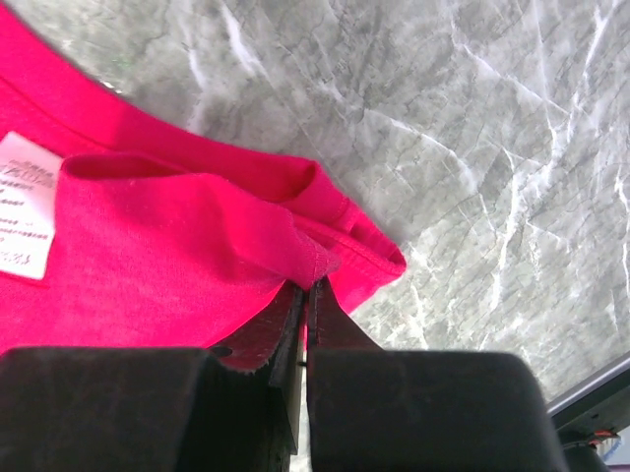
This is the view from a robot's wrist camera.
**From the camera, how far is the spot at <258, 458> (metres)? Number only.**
0.061

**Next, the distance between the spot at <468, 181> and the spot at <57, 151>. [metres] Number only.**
0.155

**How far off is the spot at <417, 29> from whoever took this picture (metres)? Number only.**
0.129

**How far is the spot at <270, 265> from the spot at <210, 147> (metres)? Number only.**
0.047

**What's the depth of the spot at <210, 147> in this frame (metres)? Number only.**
0.133

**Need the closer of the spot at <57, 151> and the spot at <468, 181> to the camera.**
spot at <57, 151>

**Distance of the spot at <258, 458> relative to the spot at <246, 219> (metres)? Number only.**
0.084

